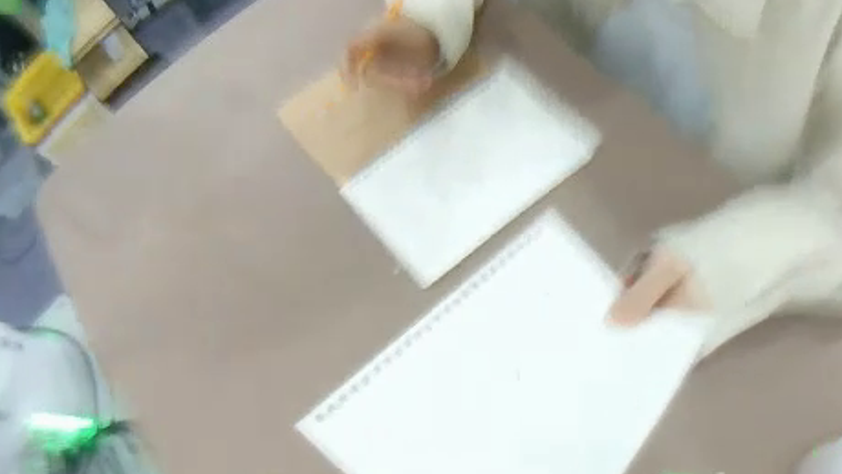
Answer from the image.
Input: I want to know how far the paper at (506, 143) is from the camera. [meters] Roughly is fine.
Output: 0.61 m
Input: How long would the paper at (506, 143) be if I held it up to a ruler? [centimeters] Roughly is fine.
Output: 21 cm
